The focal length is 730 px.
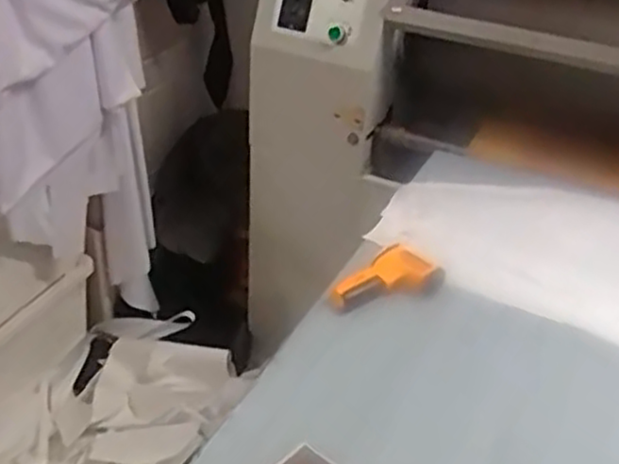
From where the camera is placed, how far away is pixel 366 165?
4.987 feet

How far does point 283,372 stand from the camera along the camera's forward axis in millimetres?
862

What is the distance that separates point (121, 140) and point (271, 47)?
1.345 ft

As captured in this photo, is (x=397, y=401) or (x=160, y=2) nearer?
(x=397, y=401)

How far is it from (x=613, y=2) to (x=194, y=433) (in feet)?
4.015

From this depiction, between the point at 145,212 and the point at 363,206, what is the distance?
1.992ft

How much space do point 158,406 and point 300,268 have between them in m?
0.464

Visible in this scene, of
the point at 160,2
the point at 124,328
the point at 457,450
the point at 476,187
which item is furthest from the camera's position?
the point at 124,328

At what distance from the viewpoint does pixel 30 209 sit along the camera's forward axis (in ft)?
4.917

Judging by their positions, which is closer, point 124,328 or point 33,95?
point 33,95

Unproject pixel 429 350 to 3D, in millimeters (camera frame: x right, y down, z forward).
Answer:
(155, 153, 935)

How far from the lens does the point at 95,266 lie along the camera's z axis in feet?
6.041

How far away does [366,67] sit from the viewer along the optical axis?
1.445 meters

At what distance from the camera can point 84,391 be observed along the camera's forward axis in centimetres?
179.8

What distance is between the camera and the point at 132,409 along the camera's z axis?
5.642ft

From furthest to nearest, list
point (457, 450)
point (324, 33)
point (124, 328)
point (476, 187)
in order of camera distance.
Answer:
1. point (124, 328)
2. point (324, 33)
3. point (476, 187)
4. point (457, 450)

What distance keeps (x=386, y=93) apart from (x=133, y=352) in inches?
35.08

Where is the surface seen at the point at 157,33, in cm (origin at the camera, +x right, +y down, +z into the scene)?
(-36.8, -48.1, 176.6)

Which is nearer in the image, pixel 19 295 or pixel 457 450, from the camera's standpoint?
pixel 457 450

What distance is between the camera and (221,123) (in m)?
2.141

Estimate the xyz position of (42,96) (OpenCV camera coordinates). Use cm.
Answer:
(-53.2, -27.0, 146.1)

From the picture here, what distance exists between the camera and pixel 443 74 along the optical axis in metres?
1.573

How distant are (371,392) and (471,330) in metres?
0.169
